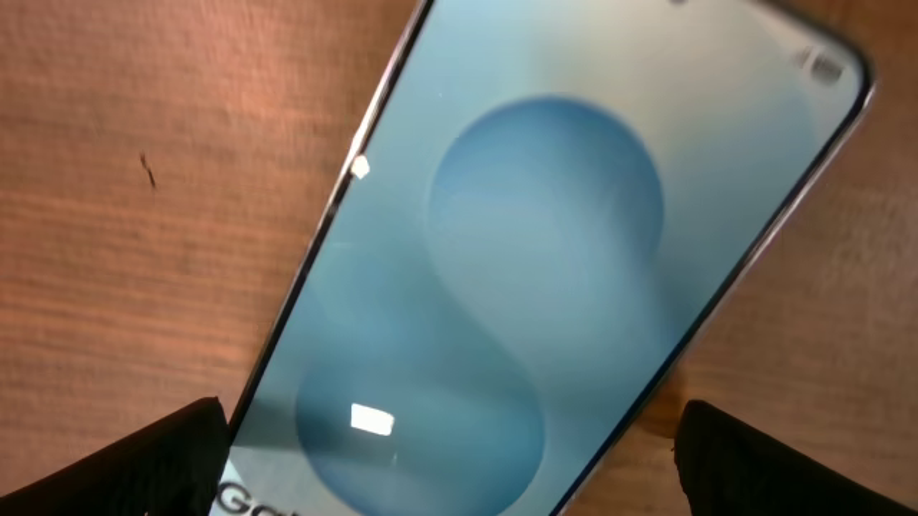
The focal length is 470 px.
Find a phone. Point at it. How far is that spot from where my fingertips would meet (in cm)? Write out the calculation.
Where the fingertips would meet: pixel (455, 423), depth ≈ 9.5 cm
Phone: pixel (597, 141), depth ≈ 8.5 cm
Ahead = object depth - fingertip depth = 8.5 - 9.5 = -1.0 cm
Right of the fingertips ≈ 2.6 cm
Down from the fingertips ≈ -5.5 cm
Distance = √(ahead² + right² + down²) = √((-1.0)² + 2.6² + (-5.5)²) = 6.2 cm
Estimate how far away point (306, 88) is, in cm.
8.7
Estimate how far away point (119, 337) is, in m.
0.103
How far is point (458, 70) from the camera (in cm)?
8.4
